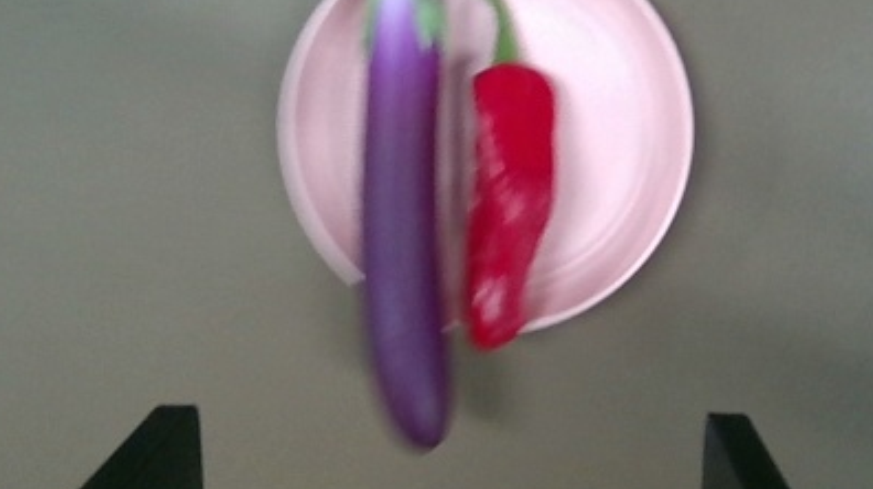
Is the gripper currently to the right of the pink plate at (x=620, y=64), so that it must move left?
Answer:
No
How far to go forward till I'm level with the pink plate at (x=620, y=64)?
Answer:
0.264 meters forward.
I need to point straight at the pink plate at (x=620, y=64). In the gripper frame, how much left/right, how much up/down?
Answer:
0.065 meters right / 0.076 meters up.
